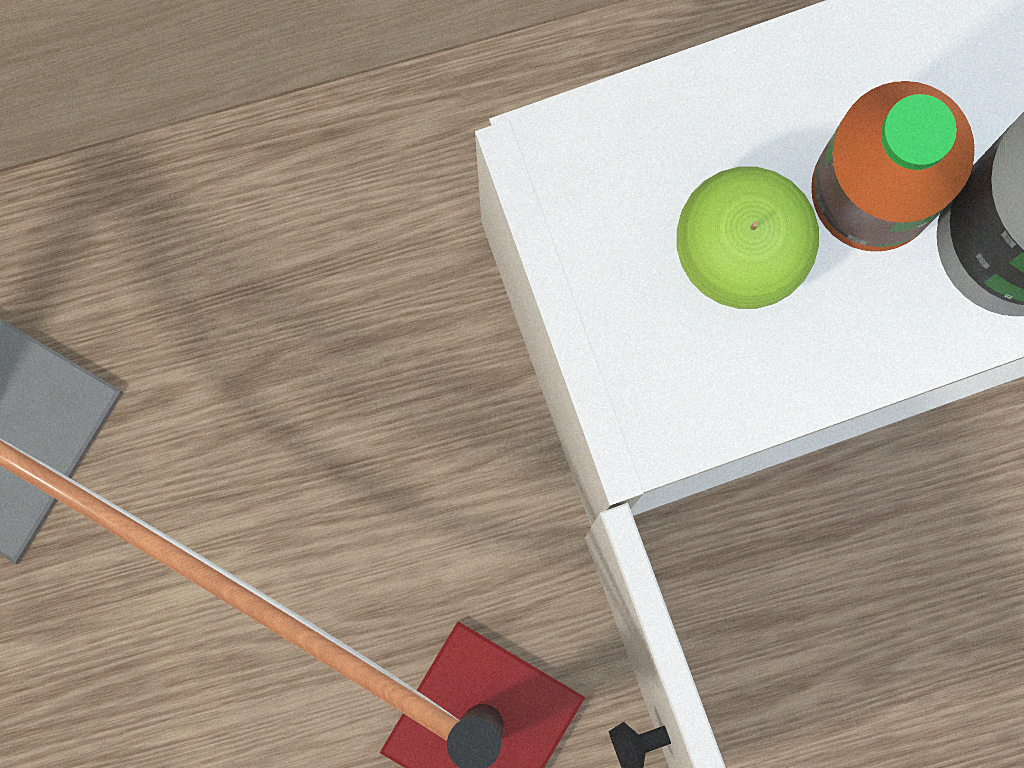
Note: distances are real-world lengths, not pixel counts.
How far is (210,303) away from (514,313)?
0.174m

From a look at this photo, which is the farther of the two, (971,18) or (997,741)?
(997,741)

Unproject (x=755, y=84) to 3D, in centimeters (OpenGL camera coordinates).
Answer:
(11.6, 14.2, -130.4)

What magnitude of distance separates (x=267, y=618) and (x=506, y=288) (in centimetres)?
36.0

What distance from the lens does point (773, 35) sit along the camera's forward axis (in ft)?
4.285

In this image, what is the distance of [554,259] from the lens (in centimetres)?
129.5

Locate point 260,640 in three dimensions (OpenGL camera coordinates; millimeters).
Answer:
(-142, -145, -1548)

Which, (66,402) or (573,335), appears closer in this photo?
(573,335)

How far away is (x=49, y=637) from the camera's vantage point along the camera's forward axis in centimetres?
154.8

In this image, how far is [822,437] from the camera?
1.543m

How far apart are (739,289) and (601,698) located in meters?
0.375

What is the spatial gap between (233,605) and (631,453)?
19.8 centimetres

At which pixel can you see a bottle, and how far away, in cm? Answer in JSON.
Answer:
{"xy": [892, 166], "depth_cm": 117.2}

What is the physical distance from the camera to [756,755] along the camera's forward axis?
1.542 metres

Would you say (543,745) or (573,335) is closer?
(573,335)

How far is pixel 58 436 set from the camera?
154.5 centimetres

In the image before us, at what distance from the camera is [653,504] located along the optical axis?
60.59 inches

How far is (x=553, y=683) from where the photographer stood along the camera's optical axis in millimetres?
1531
